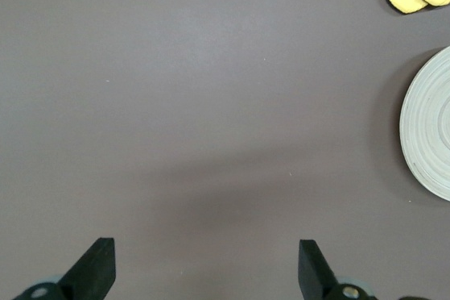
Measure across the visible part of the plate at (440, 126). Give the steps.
Actual size ≈ 26.1 cm
Opposite edges: (441, 51), (441, 196)
Size in pixels = 196 − 51 = 145 px
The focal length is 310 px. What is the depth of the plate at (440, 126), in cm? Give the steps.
Distance from the camera = focal length × actual size ÷ size in pixels = 310 × 26.1 ÷ 145 = 55.8 cm
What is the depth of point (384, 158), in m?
0.575
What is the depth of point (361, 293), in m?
0.102
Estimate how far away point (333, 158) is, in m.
0.572
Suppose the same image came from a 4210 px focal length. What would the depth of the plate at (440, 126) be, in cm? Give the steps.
Distance from the camera = focal length × actual size ÷ size in pixels = 4210 × 26.1 ÷ 145 = 757.8 cm
